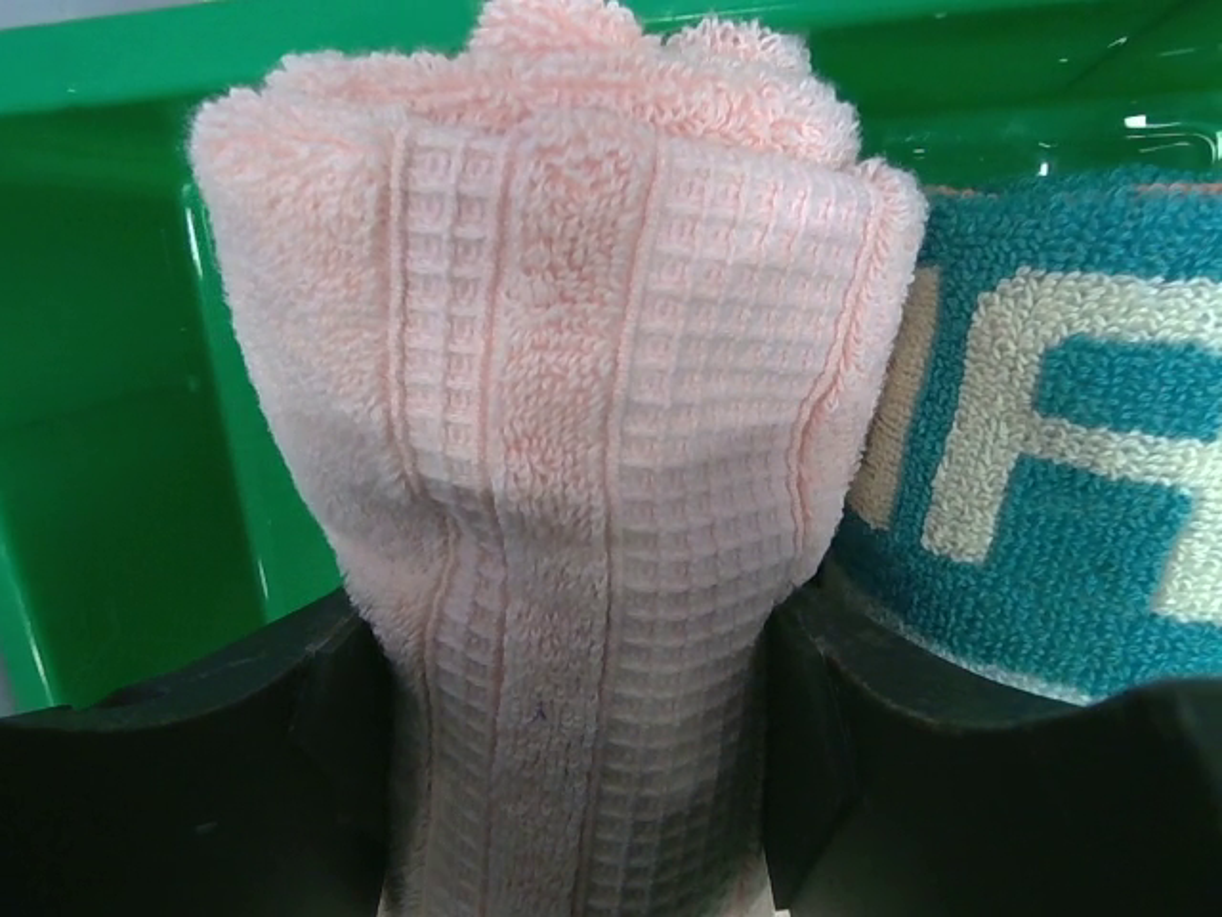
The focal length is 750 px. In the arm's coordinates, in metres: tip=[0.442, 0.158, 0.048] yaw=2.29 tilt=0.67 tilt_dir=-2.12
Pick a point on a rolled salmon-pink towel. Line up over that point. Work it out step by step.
Rolled salmon-pink towel: at (575, 440)
Spot straight below the gripper: (587, 550)
Error right in the image ≈ 0.017 m
Error up in the image ≈ 0.037 m
Image right, in the arm's axes = (cos(yaw), sin(yaw)) = (cos(2.29), sin(2.29)) = (-0.659, 0.752)
Image up, in the arm's axes = (-sin(yaw), cos(yaw)) = (-0.752, -0.659)
Move = error right · image right + error up · image up = 0.017 · (-0.659, 0.752) + 0.037 · (-0.752, -0.659) = (-0.039, -0.012) m
Target = tip + move = (0.442, 0.158) + (-0.039, -0.012) = (0.403, 0.146) m
Length of the move = √((-0.039)² + (-0.012)²) = 0.041 m
Lined up before the move (within 0.02 m)? 0.041 ≥ 0.02, so no
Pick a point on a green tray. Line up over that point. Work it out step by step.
Green tray: at (115, 383)
Spot straight below the gripper: (587, 550)
Error right in the image ≈ -0.106 m
Error up in the image ≈ 0.032 m
Image right, in the arm's axes = (cos(yaw), sin(yaw)) = (cos(2.29), sin(2.29)) = (-0.659, 0.752)
Image up, in the arm's axes = (-sin(yaw), cos(yaw)) = (-0.752, -0.659)
Move = error right · image right + error up · image up = -0.106 · (-0.659, 0.752) + 0.032 · (-0.752, -0.659) = (0.046, -0.101) m
Target = tip + move = (0.442, 0.158) + (0.046, -0.101) = (0.488, 0.057) m
Length of the move = √(0.046² + (-0.101)²) = 0.111 m
Lined up before the move (within 0.02 m)? 0.111 ≥ 0.02, so no
